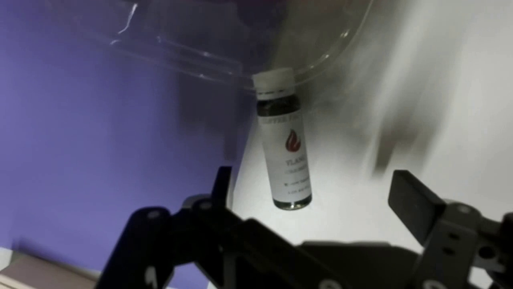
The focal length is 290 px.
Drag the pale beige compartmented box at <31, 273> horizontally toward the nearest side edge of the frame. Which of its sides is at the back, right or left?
right
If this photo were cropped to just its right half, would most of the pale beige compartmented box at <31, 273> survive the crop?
no
